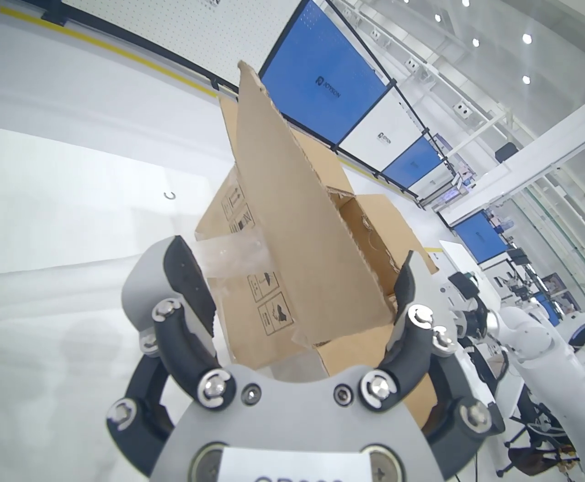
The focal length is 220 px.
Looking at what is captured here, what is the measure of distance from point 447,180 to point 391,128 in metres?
2.674

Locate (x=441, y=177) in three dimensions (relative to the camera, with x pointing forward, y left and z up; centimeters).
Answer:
(470.4, -312.9, 139.2)

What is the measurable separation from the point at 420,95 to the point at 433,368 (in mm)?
6920

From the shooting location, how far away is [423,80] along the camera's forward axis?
505.0 centimetres

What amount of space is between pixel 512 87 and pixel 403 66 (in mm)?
2544

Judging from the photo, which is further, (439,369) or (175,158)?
(175,158)

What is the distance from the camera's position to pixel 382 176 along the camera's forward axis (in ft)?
13.258

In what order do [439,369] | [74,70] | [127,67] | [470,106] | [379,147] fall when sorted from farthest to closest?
[470,106] > [379,147] > [127,67] > [74,70] > [439,369]

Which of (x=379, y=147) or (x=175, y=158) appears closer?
(x=175, y=158)

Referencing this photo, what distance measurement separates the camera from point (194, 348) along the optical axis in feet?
0.240

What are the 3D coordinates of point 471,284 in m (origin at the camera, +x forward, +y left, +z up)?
(0.430, -0.351, -0.088)

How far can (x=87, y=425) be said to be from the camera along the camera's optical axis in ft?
0.597

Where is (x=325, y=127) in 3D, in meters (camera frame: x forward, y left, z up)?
(2.779, -0.349, 1.460)

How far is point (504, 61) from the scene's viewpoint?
4261 mm

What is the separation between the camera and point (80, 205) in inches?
10.93

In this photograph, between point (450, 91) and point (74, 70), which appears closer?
point (74, 70)

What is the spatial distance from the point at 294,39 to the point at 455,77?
18.840 feet

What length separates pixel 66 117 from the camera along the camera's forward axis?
0.949m

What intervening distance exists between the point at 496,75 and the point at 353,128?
4950 mm

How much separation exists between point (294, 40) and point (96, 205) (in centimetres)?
233.4

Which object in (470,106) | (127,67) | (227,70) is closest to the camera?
(127,67)

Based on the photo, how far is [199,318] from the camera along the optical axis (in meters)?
0.089

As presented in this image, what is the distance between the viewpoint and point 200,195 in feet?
1.385
